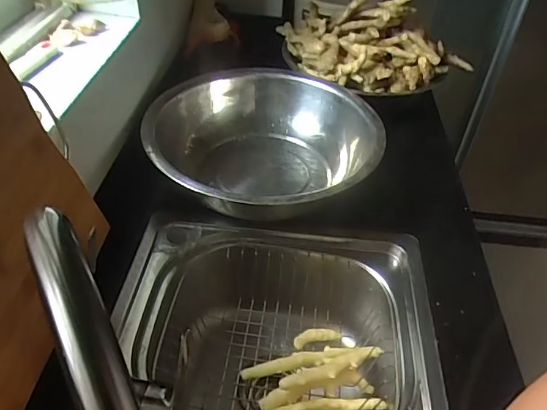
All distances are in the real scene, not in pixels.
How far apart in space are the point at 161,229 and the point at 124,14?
1.197 ft

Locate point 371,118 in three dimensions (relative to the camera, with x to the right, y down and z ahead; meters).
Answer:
(0.163, -0.144, 0.797)

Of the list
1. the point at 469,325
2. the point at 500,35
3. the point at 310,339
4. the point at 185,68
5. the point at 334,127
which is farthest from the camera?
the point at 500,35

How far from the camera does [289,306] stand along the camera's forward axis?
2.544 ft

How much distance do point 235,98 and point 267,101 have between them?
2.48 inches

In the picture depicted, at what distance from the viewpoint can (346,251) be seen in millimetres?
735

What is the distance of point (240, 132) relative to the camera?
2.992 feet

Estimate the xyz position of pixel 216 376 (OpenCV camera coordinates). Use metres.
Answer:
(-0.082, 0.249, 0.700)

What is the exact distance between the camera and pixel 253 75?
899 millimetres

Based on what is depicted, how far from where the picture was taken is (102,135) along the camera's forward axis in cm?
91.9

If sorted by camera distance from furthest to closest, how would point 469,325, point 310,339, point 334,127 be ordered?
point 334,127 → point 310,339 → point 469,325

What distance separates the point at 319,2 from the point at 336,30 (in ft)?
0.869

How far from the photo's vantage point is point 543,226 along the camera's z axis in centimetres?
183.9

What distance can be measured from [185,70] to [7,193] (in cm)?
57.0

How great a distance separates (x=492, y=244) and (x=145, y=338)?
1555 millimetres

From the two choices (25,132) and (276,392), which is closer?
(25,132)

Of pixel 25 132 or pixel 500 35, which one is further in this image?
pixel 500 35

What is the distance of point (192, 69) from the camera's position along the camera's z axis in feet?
3.249

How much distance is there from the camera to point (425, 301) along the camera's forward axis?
2.134 ft

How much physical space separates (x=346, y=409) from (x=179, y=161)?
453 mm

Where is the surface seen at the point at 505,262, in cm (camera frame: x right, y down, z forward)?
(88.8, 21.9, 184.6)

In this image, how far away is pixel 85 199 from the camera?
0.547 metres
